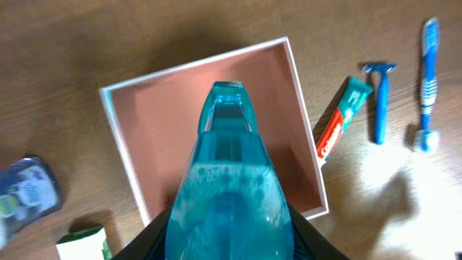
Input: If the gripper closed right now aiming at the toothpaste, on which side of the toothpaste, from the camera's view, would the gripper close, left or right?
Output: left
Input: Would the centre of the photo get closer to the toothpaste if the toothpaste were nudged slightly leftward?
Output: yes
